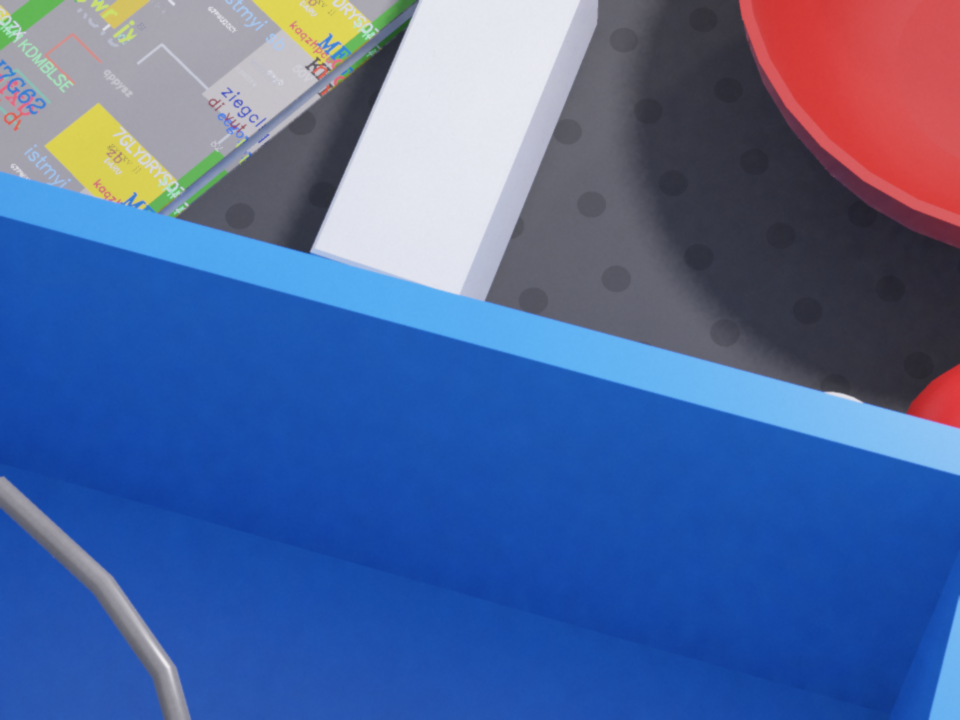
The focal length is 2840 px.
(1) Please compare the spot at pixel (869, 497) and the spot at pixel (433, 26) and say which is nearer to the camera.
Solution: It looks like the spot at pixel (869, 497) is nearer.
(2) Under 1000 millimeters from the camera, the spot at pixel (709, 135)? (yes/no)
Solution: yes
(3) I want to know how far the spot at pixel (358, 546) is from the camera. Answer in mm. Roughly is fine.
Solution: It's 730 millimeters away.
